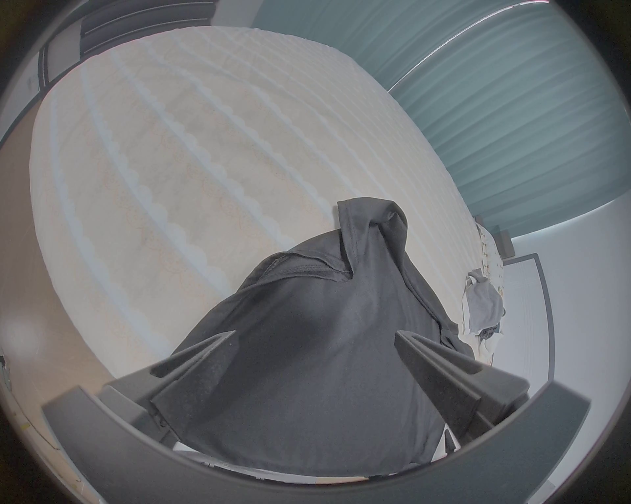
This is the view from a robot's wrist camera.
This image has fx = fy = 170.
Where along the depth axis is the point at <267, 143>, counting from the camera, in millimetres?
200

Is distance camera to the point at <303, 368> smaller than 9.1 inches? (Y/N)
Y.

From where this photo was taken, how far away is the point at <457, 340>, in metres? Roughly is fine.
0.31

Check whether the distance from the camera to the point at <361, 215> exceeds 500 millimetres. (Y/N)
N.

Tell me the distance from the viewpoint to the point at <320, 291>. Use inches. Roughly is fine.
7

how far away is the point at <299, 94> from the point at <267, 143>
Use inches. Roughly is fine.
7

